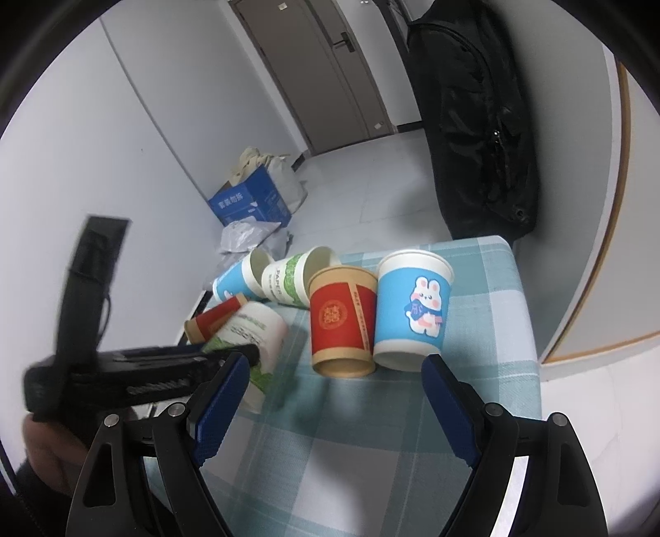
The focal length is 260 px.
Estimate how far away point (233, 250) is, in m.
1.131
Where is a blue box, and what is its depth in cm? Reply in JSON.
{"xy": [258, 198], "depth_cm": 114.9}
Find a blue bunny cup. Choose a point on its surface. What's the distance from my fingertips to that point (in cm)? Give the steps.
Where the fingertips would meet: pixel (338, 356), depth ≈ 12.9 cm
Blue bunny cup: pixel (416, 280), depth ≈ 17.7 cm
Ahead = object depth − fingertip depth = 17.7 − 12.9 = 4.8 cm
Right of the fingertips ≈ 5.6 cm
Down from the fingertips ≈ -4.1 cm
Distance = √(ahead² + right² + down²) = √(4.8² + 5.6² + (-4.1)²) = 8.4 cm
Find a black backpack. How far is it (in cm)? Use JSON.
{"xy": [468, 144], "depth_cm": 25.1}
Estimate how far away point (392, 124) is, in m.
1.840
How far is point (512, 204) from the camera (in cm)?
27.3
